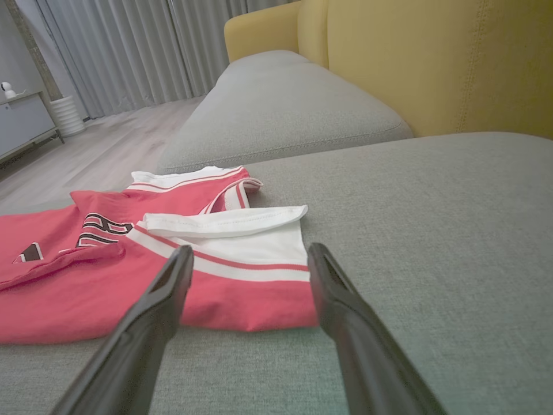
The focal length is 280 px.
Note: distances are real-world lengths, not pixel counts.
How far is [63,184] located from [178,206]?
5.833 feet

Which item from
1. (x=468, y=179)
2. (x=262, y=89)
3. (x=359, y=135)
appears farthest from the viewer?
(x=262, y=89)

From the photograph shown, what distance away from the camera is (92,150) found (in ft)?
7.03

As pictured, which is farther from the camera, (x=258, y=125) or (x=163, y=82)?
(x=163, y=82)

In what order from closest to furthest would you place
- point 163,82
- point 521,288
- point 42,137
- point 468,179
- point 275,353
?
point 275,353 → point 521,288 → point 468,179 → point 42,137 → point 163,82

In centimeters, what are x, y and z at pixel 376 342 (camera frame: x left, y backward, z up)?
(-2.4, -6.7, -3.2)

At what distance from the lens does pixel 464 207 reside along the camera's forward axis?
25.3 centimetres

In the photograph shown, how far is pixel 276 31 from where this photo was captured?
2.44 meters

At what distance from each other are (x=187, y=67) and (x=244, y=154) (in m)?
3.28

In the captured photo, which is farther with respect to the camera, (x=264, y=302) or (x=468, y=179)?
(x=468, y=179)

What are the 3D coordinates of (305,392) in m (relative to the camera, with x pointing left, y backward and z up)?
(-0.015, -0.141, -0.096)

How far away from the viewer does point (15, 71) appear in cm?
245.6

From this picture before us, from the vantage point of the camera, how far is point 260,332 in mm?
169

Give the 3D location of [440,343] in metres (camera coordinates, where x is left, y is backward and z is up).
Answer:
(-0.088, -0.155, -0.074)

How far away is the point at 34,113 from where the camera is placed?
227.9cm

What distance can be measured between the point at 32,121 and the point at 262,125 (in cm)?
266.0

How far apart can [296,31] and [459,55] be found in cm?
226.2

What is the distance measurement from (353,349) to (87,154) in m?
2.53

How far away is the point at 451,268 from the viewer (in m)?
0.20

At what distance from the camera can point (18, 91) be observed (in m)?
2.46

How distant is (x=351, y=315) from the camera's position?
7.5 centimetres

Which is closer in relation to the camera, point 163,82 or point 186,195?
point 186,195

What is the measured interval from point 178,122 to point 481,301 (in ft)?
8.62
